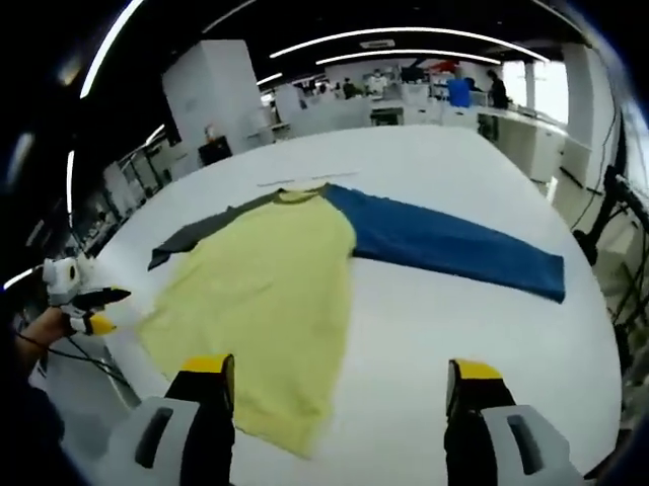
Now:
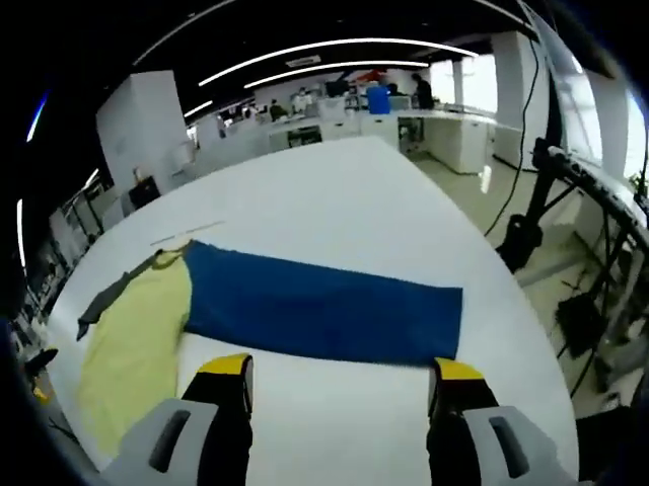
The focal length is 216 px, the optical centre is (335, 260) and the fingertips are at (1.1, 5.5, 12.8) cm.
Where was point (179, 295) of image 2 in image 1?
[335, 225]
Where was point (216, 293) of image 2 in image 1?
[383, 227]
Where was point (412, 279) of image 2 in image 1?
[530, 245]
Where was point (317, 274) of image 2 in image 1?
[470, 227]
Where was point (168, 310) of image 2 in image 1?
[325, 236]
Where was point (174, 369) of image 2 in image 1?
[348, 289]
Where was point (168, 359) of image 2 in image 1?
[342, 279]
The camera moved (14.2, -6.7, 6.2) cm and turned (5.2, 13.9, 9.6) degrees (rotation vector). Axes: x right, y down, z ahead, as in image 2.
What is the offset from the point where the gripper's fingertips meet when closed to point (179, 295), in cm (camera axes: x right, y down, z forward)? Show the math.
Match in image 1: (335, 225)
Lens distortion: too large to triangulate
Depth ≈ 25.2 cm
Right of the camera ≈ -22.7 cm
Down from the camera ≈ 5.0 cm
Offset = (right, down, depth) - fingertips = (-22.7, 5.0, 25.2) - (1.1, 5.5, 12.8) = (-23.8, -0.5, 12.4) cm
Between the fingers? no
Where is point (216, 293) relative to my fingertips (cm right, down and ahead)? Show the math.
Match in image 1: (383, 227)
Lens distortion: too large to triangulate
Depth ≈ 24.9 cm
Right of the camera ≈ -15.6 cm
Down from the camera ≈ 4.2 cm
Offset = (right, down, depth) - fingertips = (-15.6, 4.2, 24.9) - (1.1, 5.5, 12.8) = (-16.7, -1.3, 12.1) cm
Between the fingers? no
